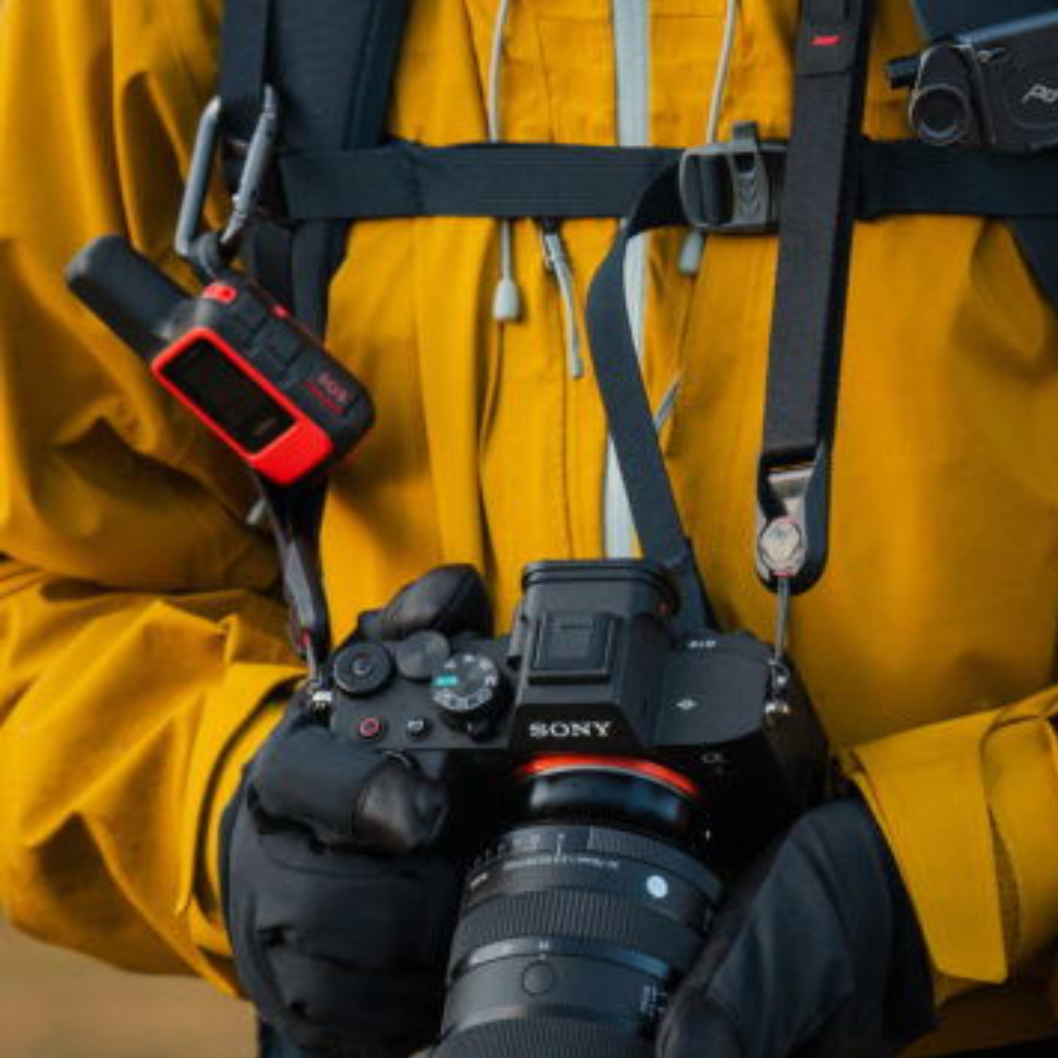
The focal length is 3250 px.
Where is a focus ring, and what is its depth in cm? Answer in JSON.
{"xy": [573, 925], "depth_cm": 85.0}
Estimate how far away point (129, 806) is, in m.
1.041
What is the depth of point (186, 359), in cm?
99.2
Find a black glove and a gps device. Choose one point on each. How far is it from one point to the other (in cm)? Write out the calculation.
Black glove: pixel (347, 865), depth ≈ 89.3 cm
Gps device: pixel (230, 359), depth ≈ 98.2 cm
Offset in the image plane ≈ 15.9 cm
Depth offset = 98.2 − 89.3 = 8.9 cm
Distance = √(offset in the image plane² + depth offset²) = √(15.9² + 8.9²) = 18.2 cm
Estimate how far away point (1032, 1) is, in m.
0.943
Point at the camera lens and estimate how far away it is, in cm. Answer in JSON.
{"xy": [567, 1026], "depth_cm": 83.4}
